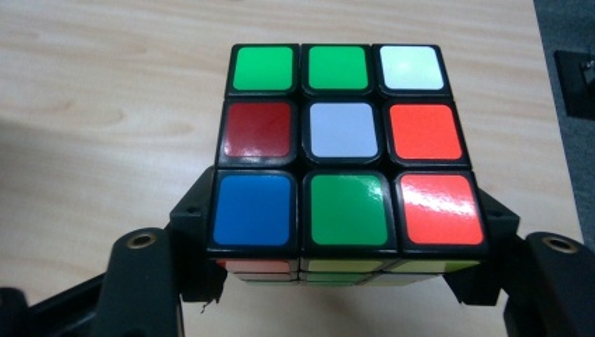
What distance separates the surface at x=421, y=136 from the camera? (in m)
About 0.071 m from the camera.

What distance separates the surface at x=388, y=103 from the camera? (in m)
About 0.075 m from the camera.

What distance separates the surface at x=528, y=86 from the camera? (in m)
About 0.203 m from the camera.

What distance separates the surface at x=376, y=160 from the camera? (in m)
About 0.069 m from the camera.

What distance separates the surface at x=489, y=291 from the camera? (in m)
About 0.074 m from the camera.

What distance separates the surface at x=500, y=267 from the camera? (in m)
About 0.071 m from the camera.

